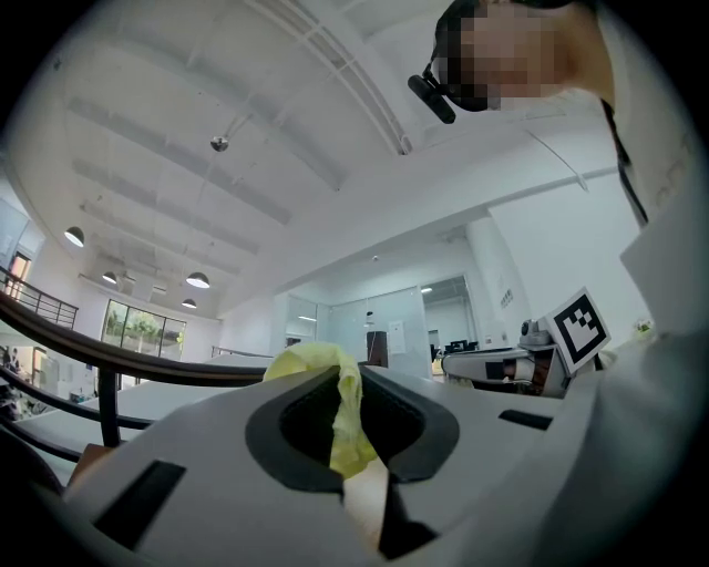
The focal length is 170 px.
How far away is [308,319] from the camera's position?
4193 millimetres

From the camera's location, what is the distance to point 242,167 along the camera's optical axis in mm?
2198

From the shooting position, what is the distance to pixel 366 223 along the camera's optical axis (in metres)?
1.969

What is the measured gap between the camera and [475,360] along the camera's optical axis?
0.494 ft

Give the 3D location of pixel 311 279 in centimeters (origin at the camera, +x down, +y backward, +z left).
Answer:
(-6.1, -257.8, 64.8)

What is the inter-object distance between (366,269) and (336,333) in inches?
73.03

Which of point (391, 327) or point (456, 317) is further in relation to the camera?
point (456, 317)

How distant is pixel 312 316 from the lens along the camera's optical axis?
14.152 feet

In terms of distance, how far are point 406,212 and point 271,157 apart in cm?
228.7

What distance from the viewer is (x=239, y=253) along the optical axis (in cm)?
396.3

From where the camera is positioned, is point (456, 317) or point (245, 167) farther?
point (456, 317)

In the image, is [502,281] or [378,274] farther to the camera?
[378,274]

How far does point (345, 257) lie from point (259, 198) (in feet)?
7.833

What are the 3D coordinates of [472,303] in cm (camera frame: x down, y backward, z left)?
(37.7, -268.0, -218.8)

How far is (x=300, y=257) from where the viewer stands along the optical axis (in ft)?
8.585

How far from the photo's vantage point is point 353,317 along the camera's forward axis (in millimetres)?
4100

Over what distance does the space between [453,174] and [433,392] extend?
6.938 feet

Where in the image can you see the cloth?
[349,419]
